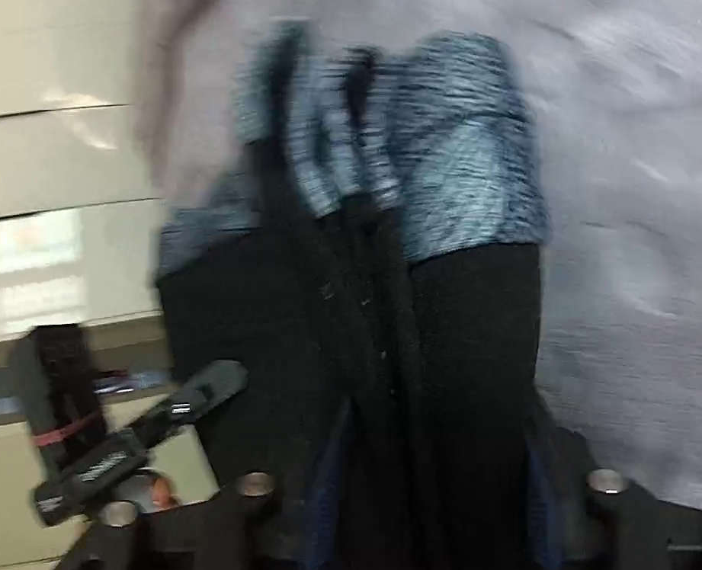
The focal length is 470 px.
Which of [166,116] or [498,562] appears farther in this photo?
[166,116]

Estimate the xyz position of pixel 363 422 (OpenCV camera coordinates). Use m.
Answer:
(0.003, 0.035, 0.116)

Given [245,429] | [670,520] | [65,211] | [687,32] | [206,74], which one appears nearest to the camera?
[670,520]

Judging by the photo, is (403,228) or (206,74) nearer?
(403,228)

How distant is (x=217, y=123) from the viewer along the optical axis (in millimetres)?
400

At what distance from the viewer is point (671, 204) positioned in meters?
0.094

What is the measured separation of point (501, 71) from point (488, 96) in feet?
0.033

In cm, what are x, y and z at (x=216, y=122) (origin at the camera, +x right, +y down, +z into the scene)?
(-12.9, -14.8, 40.4)

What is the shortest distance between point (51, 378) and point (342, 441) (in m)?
0.236

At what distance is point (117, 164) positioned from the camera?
149.1 cm

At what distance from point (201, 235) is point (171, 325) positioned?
83 mm

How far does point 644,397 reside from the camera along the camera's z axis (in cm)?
10.1

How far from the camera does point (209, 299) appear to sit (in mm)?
232

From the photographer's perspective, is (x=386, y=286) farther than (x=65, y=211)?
No

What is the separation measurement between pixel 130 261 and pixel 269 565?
1616 mm

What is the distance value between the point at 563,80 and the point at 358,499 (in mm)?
134

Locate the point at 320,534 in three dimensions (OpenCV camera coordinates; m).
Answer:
(-0.007, 0.044, 0.074)

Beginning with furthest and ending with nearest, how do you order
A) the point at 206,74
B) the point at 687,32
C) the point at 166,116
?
the point at 166,116, the point at 206,74, the point at 687,32

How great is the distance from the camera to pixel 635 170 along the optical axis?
0.336ft

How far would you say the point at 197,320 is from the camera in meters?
0.249

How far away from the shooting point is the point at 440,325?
10.2cm

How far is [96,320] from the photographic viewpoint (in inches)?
56.17

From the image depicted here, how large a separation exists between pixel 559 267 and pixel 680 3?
0.084 m
